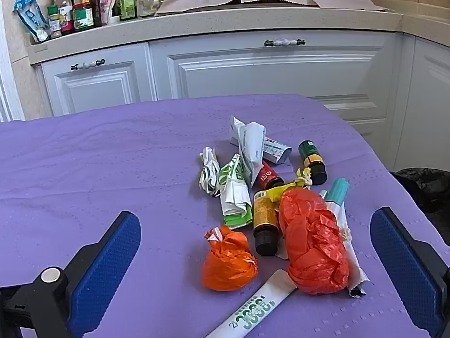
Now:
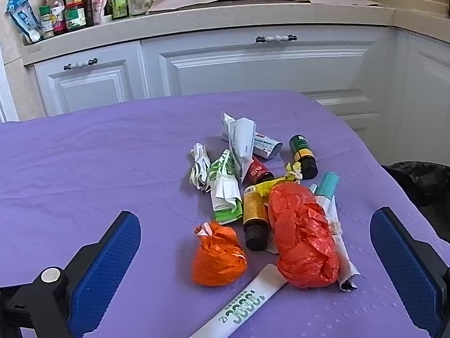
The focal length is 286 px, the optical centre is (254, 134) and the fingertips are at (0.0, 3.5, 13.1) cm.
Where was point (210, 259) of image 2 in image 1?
[220, 264]
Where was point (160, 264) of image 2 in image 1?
[167, 268]
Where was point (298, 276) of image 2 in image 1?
[309, 282]
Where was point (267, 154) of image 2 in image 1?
[276, 159]
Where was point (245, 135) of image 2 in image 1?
[255, 140]
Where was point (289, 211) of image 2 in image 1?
[300, 218]
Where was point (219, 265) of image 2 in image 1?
[230, 270]
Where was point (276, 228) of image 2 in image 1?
[287, 234]
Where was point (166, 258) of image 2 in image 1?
[173, 262]
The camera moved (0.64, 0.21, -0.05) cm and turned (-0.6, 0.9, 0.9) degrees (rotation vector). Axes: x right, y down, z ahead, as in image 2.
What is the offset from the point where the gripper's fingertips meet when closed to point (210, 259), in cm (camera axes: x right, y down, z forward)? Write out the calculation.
Match in image 1: (220, 264)
Lens distortion: too large to triangulate
Depth by eye ~ 19.2 cm
Right of the camera ~ -3.2 cm
Down from the camera ~ 9.0 cm
From the fingertips = (right, down, depth) - fingertips = (-3.2, 9.0, 19.2) - (0.0, 3.5, 13.1) = (-3.2, 5.5, 6.1) cm
Between the fingers? no
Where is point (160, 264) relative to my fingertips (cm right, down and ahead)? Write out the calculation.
Match in image 1: (167, 268)
Lens distortion: too large to triangulate
Depth by eye ~ 22.3 cm
Right of the camera ~ -8.3 cm
Down from the camera ~ 11.4 cm
From the fingertips = (right, down, depth) - fingertips = (-8.3, 11.4, 22.3) - (0.0, 3.5, 13.1) = (-8.3, 7.9, 9.2) cm
Between the fingers? no
